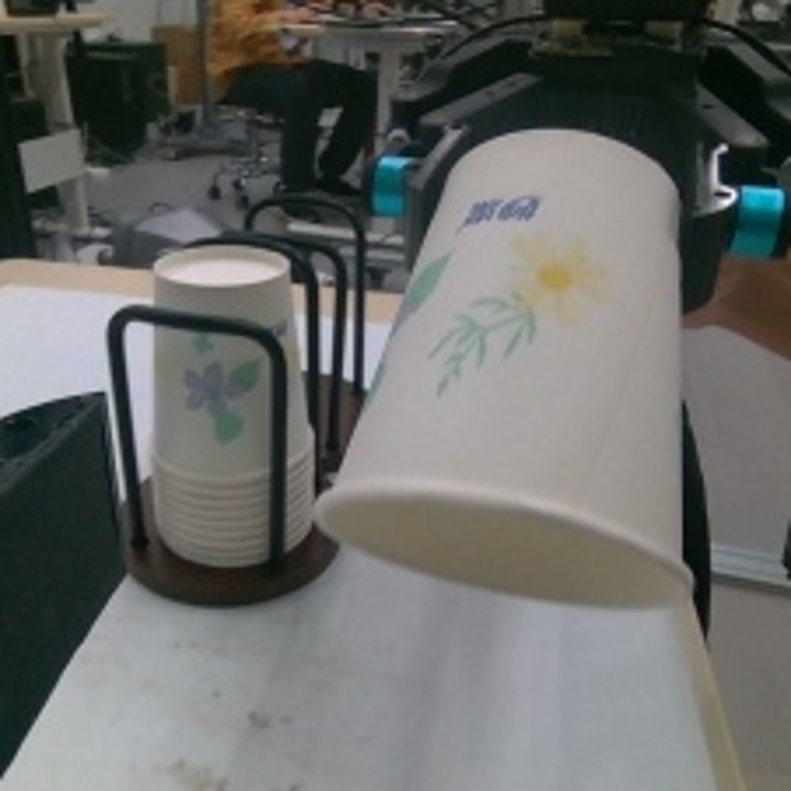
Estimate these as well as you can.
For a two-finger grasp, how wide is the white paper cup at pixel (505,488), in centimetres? 5.1cm
